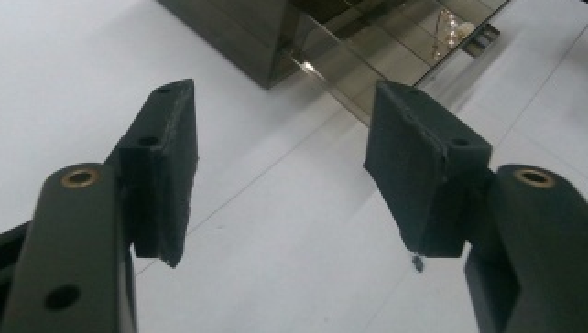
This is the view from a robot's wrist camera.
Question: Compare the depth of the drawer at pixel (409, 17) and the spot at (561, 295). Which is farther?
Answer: drawer at pixel (409, 17)

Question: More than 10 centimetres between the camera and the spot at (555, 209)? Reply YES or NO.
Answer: NO

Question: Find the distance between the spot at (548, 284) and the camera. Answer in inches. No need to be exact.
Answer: 2

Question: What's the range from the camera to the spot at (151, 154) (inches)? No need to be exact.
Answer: 3

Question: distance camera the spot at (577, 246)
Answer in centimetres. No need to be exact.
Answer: 7

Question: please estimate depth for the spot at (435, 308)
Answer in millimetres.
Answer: 209

